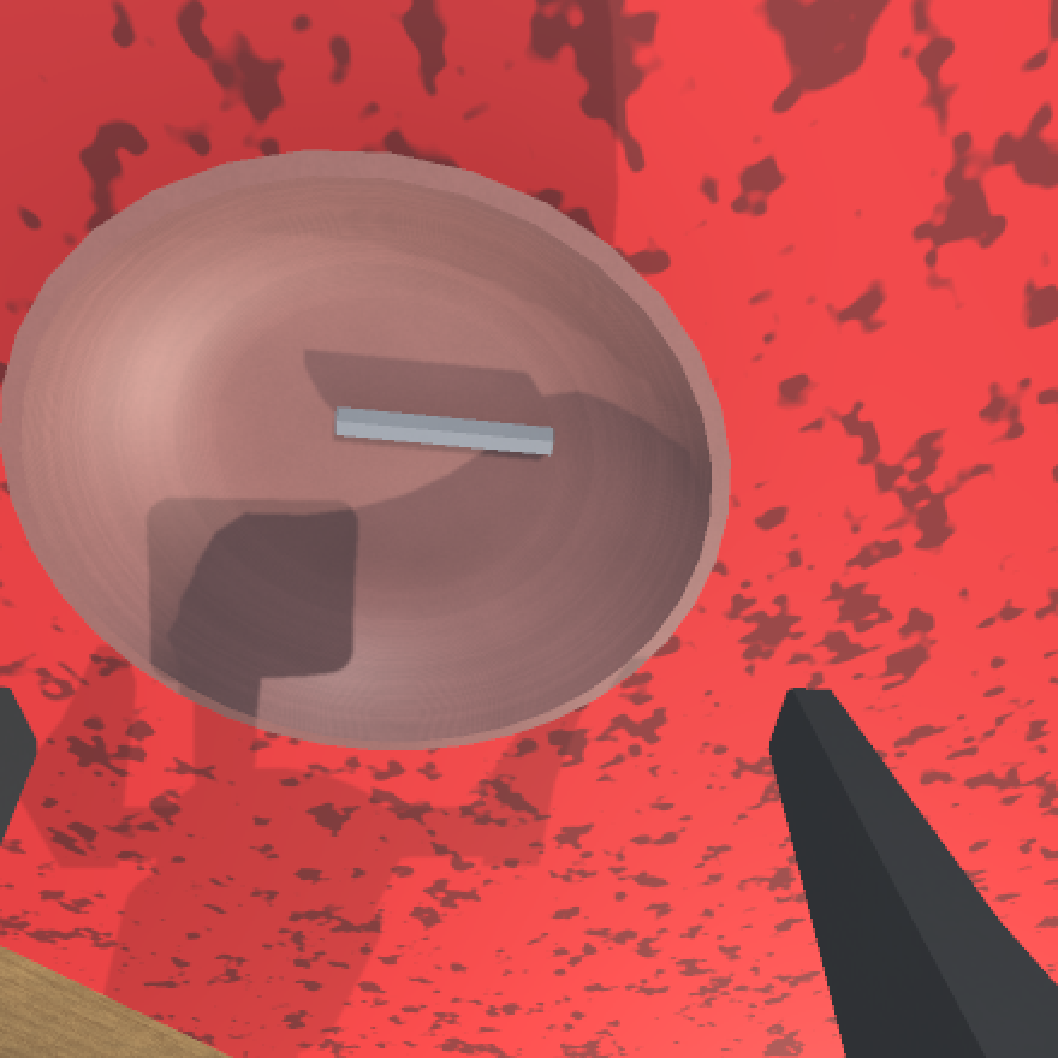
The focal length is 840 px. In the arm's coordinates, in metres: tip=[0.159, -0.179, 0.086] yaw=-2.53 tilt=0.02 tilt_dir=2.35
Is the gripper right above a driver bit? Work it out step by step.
Driver bit: pixel (443, 431)
Going straight down, the gripper lands at: (428, 465)
Offset right in the picture ≈ 0.003 m
Offset up in the picture ≈ 0.011 m
Picture right, in the arm's axes = (cos(yaw), sin(yaw)) = (cos(-2.53), sin(-2.53)) = (-0.819, -0.574)
Picture up, in the arm's axes = (-sin(yaw), cos(yaw)) = (0.574, -0.819)
Move = offset right · picture right + offset up · picture up = 0.003 · (-0.819, -0.574) + 0.011 · (0.574, -0.819) = (0.004, -0.011) m
Goal = tip + move = (0.159, -0.179) + (0.004, -0.011) = (0.163, -0.190) m
Length of the move = √(0.004² + (-0.011)²) = 0.012 m
Lined up (within 0.02 m)? 0.012 < 0.02, so yes
